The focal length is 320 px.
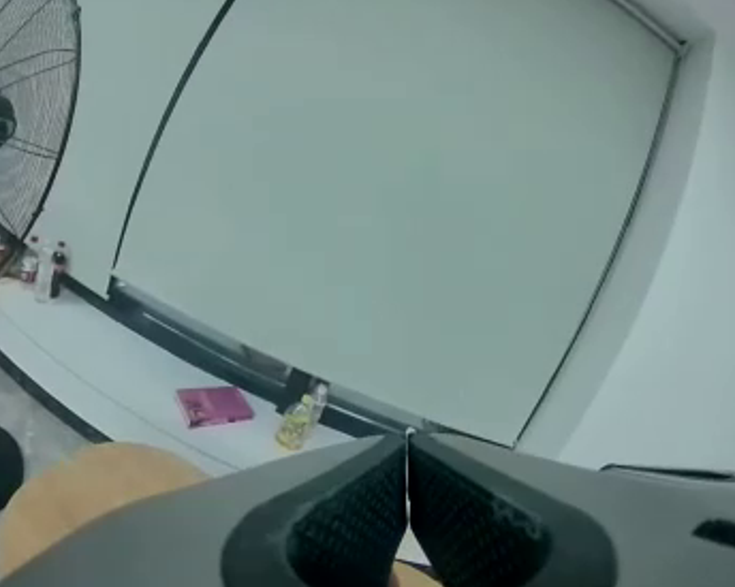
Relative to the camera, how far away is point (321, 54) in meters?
0.95

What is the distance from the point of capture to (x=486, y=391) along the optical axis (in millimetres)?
1139

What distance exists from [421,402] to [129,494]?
0.93m

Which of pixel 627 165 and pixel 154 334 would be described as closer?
pixel 627 165

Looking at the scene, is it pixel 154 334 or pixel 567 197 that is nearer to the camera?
pixel 567 197

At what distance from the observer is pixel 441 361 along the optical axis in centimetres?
111.8

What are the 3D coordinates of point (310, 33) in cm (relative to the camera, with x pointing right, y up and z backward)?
(-21.6, 90.1, -93.9)

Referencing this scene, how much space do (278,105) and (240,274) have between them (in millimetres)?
584

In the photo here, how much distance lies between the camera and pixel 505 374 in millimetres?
1128

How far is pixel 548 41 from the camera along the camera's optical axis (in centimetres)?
91.3

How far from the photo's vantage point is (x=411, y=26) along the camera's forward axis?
92.6cm

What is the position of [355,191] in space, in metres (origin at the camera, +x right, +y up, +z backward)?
(-0.042, 0.334, -1.026)

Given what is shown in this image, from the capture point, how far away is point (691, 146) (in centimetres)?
78.7

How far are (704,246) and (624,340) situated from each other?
49.2 centimetres

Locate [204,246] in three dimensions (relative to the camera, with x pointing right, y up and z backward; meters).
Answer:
(-0.566, 0.159, -1.066)

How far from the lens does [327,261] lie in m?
1.06

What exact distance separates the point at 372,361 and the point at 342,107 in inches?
34.28

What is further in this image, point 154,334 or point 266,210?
point 154,334

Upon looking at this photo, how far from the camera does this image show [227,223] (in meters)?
1.05

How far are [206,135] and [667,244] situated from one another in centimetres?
163.0

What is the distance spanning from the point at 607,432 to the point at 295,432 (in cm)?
109.3
